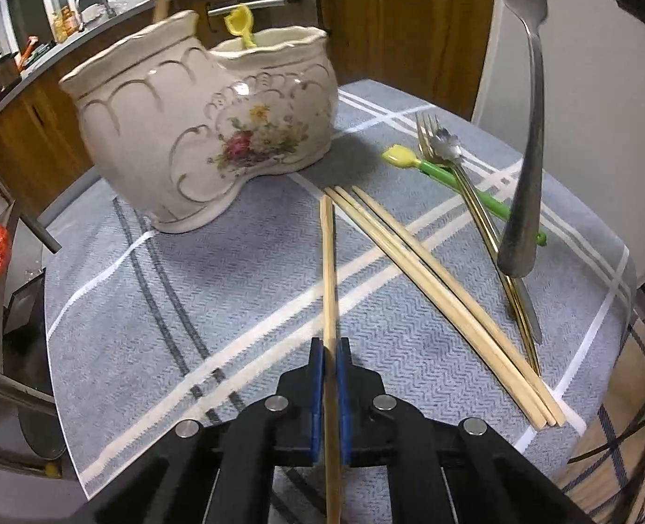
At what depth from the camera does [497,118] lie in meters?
0.269

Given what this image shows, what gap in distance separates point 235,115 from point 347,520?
0.212 metres

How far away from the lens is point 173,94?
10.9cm

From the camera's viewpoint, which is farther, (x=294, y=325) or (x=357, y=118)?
(x=357, y=118)

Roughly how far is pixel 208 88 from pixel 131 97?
0.043 metres

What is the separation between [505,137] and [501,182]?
0.151 meters

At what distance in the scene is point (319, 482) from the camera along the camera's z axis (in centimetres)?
9.6

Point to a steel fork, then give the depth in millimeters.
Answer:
(529, 150), 91 millimeters

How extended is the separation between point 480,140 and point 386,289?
190 mm

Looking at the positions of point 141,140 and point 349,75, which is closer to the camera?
point 141,140

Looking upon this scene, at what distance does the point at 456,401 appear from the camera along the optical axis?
0.111 metres

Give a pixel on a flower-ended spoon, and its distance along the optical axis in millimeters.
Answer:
(448,145), 197 millimeters

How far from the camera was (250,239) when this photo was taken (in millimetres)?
174

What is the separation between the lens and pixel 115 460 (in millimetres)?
97

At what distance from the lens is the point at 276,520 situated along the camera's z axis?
0.086 metres

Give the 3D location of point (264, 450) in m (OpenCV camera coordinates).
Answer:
(-0.014, 0.045, 0.058)

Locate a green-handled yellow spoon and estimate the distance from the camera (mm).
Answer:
(452, 178), 188 mm

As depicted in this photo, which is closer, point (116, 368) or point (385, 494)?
point (385, 494)

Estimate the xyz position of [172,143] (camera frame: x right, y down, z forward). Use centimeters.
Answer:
(-7.6, -6.2, 12.4)

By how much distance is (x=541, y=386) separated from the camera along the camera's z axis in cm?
10.5

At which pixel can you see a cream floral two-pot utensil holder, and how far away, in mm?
[200, 117], 128 mm

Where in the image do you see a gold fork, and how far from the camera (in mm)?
(485, 225), 162 mm
